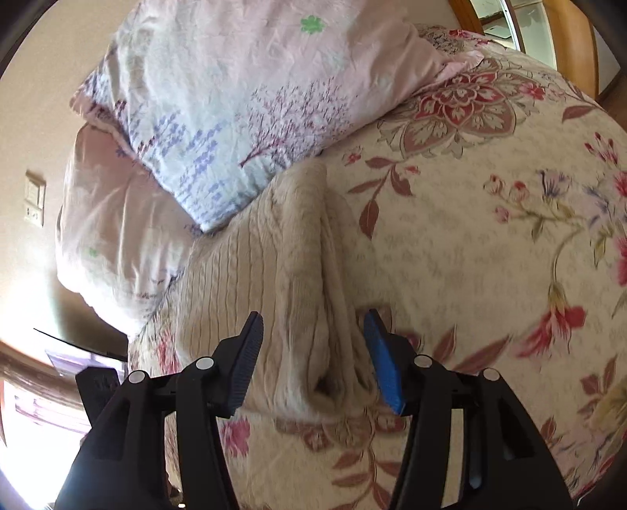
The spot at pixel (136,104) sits 22 cm from the camera.
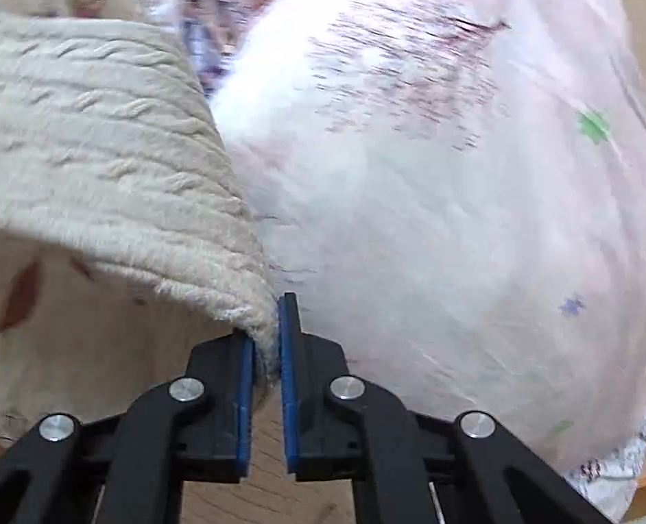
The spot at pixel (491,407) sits 30 cm from the camera.
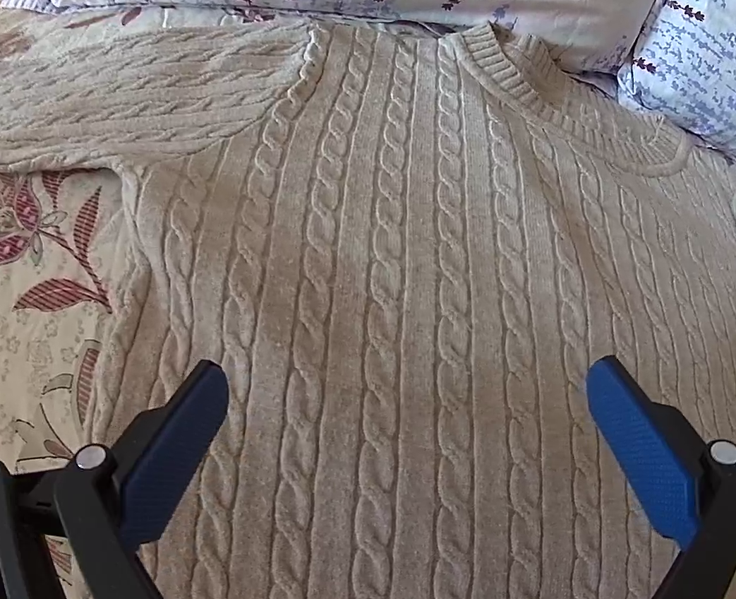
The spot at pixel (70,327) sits 15 cm from the camera.
